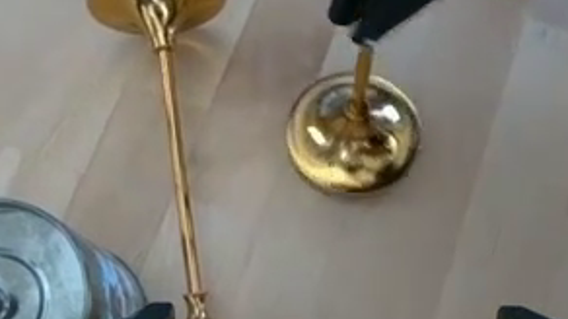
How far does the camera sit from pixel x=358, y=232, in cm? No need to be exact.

31cm.

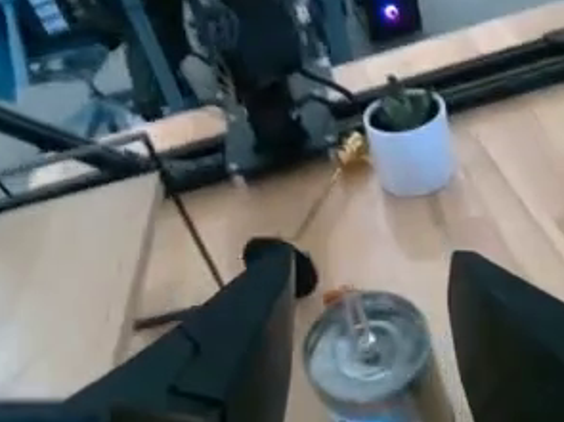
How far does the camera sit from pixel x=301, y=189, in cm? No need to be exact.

64cm.

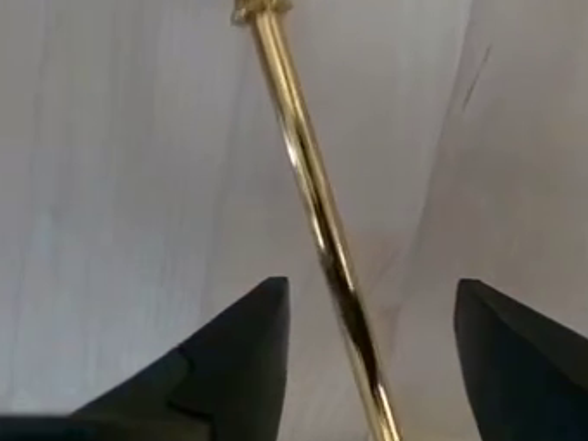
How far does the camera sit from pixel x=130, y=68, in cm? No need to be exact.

13cm.

